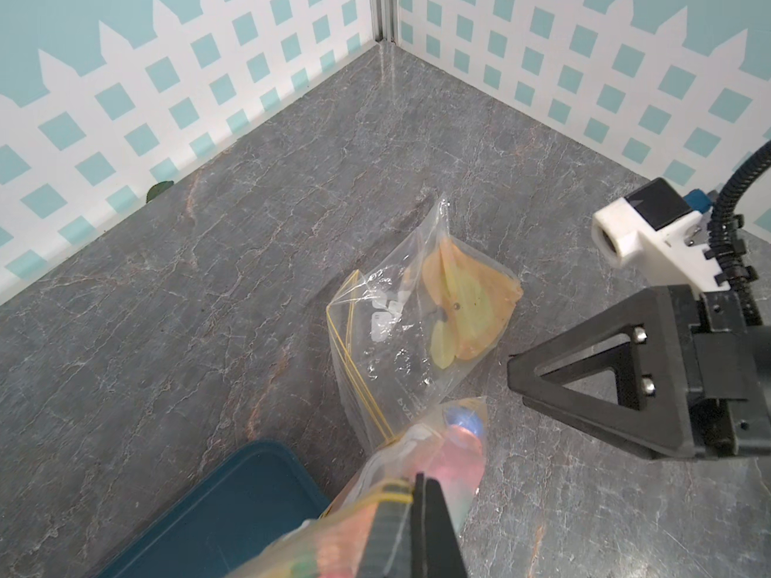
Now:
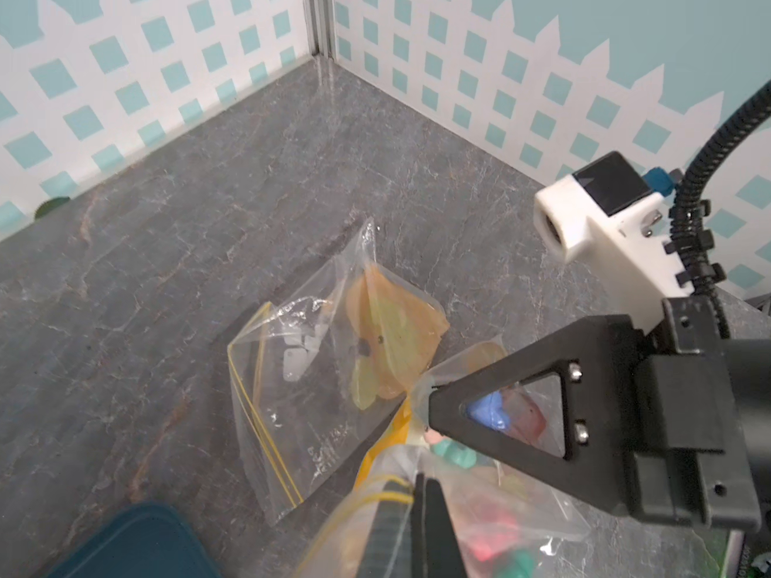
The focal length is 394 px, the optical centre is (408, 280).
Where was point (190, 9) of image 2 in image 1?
[273, 3]
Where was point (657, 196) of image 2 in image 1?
moved
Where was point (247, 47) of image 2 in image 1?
[319, 36]
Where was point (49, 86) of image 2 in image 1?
[159, 81]
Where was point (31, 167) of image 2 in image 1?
[144, 155]
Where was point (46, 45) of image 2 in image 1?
[158, 44]
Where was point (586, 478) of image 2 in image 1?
moved
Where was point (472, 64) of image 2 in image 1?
[538, 40]
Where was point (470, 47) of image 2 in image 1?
[537, 24]
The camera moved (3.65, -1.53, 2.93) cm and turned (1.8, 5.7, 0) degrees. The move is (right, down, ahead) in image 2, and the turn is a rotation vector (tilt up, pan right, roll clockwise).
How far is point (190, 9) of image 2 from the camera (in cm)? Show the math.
Same point in image 1: (273, 3)
Lens distortion: small, but non-square pixels can throw off triangulation
Estimated depth ≈ 48.5 cm
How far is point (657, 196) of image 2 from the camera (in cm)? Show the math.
Same point in image 1: it moved, so can't triangulate
Estimated depth ≈ 17.6 cm
